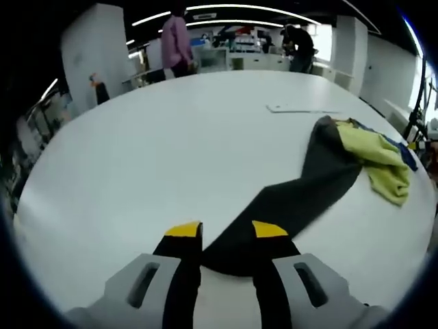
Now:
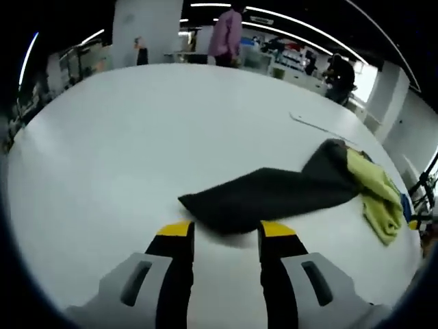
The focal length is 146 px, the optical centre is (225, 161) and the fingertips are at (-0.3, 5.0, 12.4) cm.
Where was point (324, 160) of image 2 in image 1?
[319, 147]
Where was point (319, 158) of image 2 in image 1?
[314, 148]
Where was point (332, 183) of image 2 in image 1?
[335, 171]
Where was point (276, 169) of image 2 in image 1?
[277, 185]
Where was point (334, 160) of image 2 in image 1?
[327, 142]
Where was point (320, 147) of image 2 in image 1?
[312, 135]
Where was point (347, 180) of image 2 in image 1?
[347, 160]
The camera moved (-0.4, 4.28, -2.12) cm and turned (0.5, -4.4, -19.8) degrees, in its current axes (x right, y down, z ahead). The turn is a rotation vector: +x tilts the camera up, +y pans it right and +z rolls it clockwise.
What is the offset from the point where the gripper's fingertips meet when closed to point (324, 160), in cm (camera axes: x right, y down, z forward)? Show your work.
Match in image 1: (319, 147)
Lens distortion: too large to triangulate
Estimated depth ≈ 23.9 cm
Right of the camera ≈ 19.6 cm
Down from the camera ≈ -0.2 cm
Offset = (right, down, depth) - fingertips = (19.6, -0.2, 23.9) - (-0.3, 5.0, 12.4) = (19.9, -5.2, 11.5) cm
Is that point where the fingertips would close? no
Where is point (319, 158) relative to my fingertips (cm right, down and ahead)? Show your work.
Match in image 1: (314, 148)
Lens distortion: too large to triangulate
Estimated depth ≈ 23.9 cm
Right of the camera ≈ 18.1 cm
Down from the camera ≈ -0.5 cm
Offset = (right, down, depth) - fingertips = (18.1, -0.5, 23.9) - (-0.3, 5.0, 12.4) = (18.4, -5.5, 11.5) cm
Is that point where the fingertips would close? no
